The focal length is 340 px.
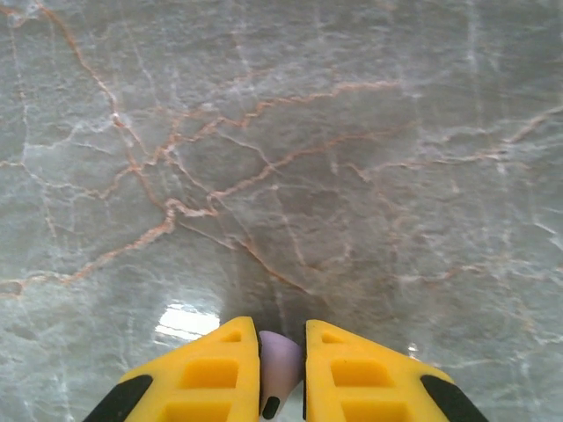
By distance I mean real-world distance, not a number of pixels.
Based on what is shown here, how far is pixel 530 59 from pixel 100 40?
110mm

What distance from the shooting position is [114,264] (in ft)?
0.324

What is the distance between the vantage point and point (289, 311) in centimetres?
9.6

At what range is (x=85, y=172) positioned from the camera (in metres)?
0.096

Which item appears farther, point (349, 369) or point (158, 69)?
point (158, 69)

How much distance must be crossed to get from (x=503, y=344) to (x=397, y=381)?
0.160ft

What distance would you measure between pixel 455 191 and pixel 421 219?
1.1 centimetres

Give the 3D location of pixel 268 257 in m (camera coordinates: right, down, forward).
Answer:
(-0.004, 0.013, 0.095)

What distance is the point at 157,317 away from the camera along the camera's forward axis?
0.100 meters

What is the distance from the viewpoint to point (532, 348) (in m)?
0.091

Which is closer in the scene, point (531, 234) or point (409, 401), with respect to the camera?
point (409, 401)

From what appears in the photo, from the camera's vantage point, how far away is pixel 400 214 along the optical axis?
0.296 feet

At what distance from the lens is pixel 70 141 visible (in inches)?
3.76

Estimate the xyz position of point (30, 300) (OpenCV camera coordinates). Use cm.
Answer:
(-7.7, 2.8, 10.3)

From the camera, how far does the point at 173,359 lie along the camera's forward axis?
6.9cm

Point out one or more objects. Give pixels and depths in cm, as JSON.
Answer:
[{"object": "lilac earbud", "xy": [280, 353], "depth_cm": 9.1}]

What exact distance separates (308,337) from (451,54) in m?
0.077
